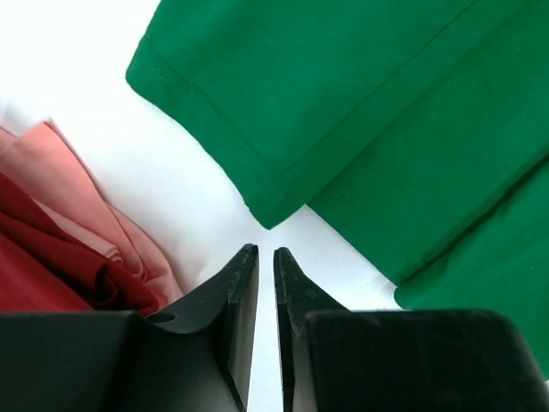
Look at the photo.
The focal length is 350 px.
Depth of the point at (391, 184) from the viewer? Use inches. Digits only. 6.2
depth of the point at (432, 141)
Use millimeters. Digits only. 143
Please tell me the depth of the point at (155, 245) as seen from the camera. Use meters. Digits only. 0.214
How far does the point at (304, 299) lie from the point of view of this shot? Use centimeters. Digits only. 8.5
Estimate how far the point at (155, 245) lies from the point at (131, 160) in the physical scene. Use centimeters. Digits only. 5.3
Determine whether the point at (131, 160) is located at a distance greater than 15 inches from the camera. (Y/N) N.
